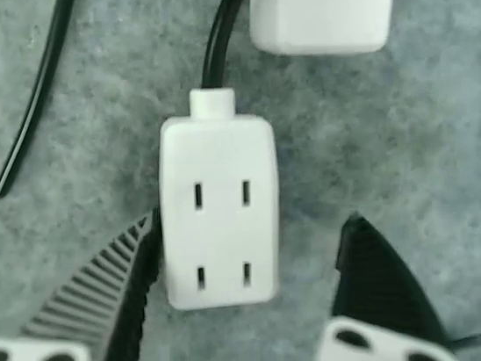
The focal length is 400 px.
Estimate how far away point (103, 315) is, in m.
0.080
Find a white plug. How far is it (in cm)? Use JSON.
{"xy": [218, 174], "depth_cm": 9.7}
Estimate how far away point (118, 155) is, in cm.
11.1
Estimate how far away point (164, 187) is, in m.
0.097
